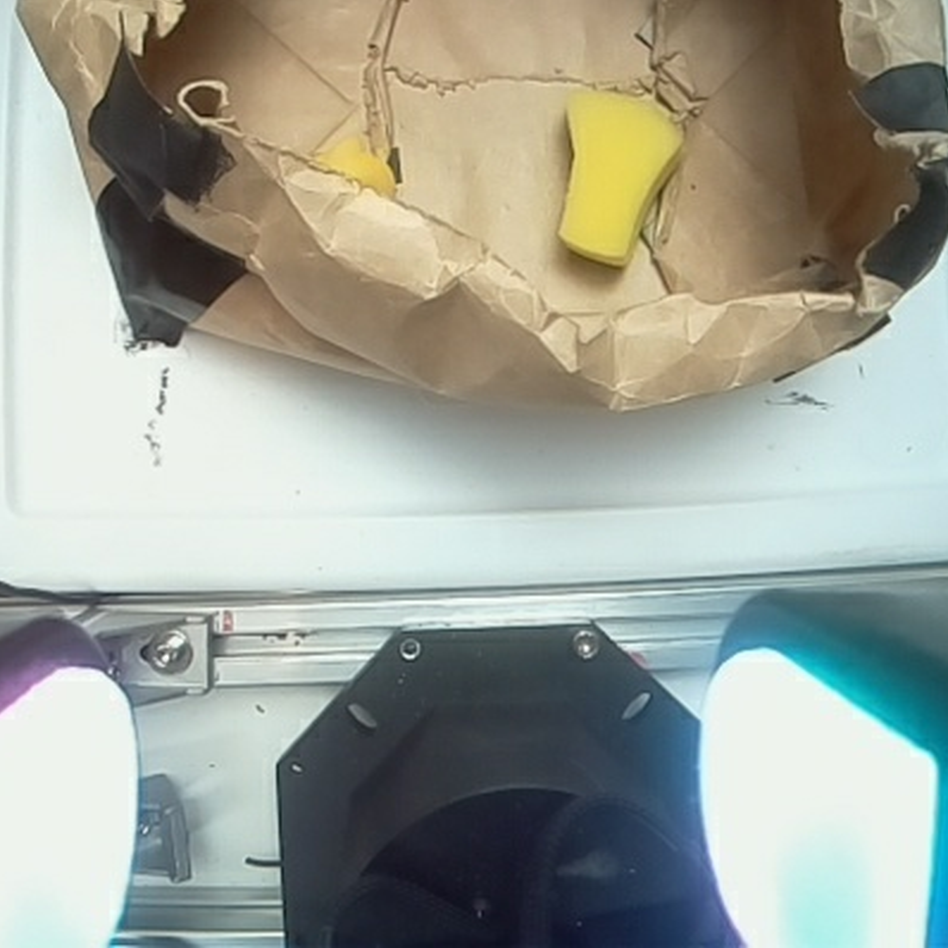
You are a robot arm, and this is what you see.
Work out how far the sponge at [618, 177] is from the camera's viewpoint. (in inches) 10.6 in.
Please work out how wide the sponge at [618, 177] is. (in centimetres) 3.3 cm.
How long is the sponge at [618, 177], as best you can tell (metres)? 0.059 m.
